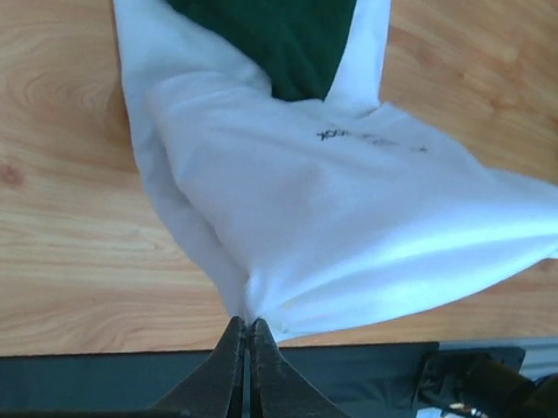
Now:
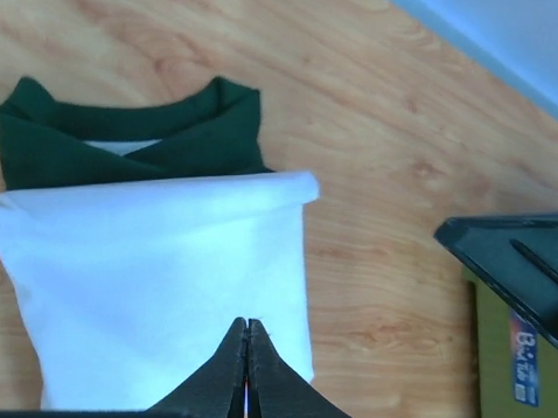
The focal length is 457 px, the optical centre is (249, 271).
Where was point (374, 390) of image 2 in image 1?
[490, 27]
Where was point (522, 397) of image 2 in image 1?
out of view
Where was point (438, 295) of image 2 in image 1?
out of view
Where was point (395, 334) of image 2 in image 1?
out of view
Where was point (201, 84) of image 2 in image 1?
out of view
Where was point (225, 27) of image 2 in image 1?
out of view
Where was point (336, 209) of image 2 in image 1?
out of view
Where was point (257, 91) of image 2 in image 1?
out of view
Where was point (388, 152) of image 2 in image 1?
out of view
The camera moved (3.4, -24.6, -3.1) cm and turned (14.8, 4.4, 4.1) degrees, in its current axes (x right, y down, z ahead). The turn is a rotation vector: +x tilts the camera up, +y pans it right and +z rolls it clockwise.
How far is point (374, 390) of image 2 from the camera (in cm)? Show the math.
Same point in image 1: (490, 27)
Lens distortion: small
With the camera's turn undone = (490, 27) rotated by (-14.8, -4.4, -4.1) degrees = (415, 155)
Disparity in y = 155 − 390 = -235 px
Pixels from centre = 155 − 271 = -116 px
Depth = (focal length × move down − pixels from centre × move ahead) / disparity = (457 × (-24.6) − (-116) × (-3.1)) / (-235) = (-11242.2 − 359.6) / (-235) = -11601.8 / (-235) = 49.4 cm
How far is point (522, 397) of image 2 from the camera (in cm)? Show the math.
Same point in image 1: out of view, so can't triangulate
Estimated depth ≈ 51.3 cm
